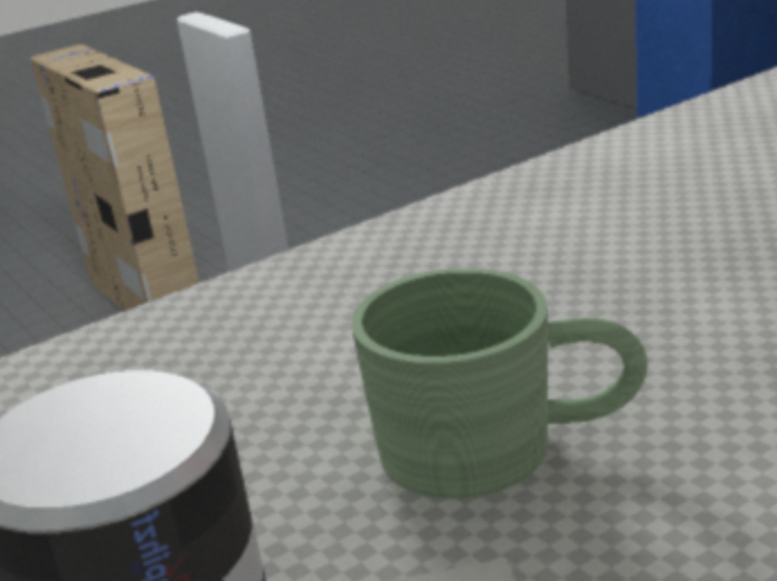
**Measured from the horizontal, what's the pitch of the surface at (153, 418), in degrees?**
Approx. 0 deg

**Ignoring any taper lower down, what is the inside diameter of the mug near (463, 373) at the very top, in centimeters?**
Approx. 7 cm

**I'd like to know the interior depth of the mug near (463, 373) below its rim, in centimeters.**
Approx. 6 cm

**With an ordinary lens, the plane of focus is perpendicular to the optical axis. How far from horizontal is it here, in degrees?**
Approx. 63 deg

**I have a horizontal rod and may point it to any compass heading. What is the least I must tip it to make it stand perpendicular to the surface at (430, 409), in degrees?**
Approx. 3 deg

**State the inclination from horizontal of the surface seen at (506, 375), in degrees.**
Approx. 88 deg

